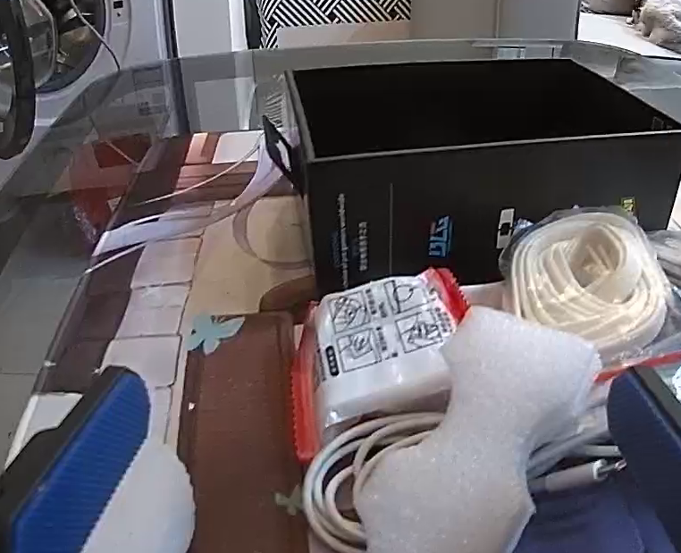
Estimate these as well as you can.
Find the real distance, not the image one, between point (556, 143) and point (651, 289).
(A) 7 centimetres
(B) 4 centimetres
Answer: A
How far back from the lens is point (160, 246)?
(A) 28 centimetres
(B) 20 centimetres
Answer: A
How far from the camera would you say point (556, 143) is?
(A) 19 centimetres
(B) 71 centimetres
(C) 46 centimetres
(D) 30 centimetres
Answer: A
Of point (469, 484) and point (105, 139), which one is farther from the camera?
(A) point (469, 484)
(B) point (105, 139)
Answer: B
What's the depth to point (617, 520)?
(A) 35 centimetres
(B) 22 centimetres
(C) 15 centimetres
Answer: C
Distance of point (651, 289) from the lens?
(A) 16 centimetres
(B) 10 centimetres
Answer: A
What's the length of the vector from point (105, 139) to point (469, 484)?
(A) 21 centimetres
(B) 11 centimetres
(C) 40 centimetres
(D) 76 centimetres
Answer: C
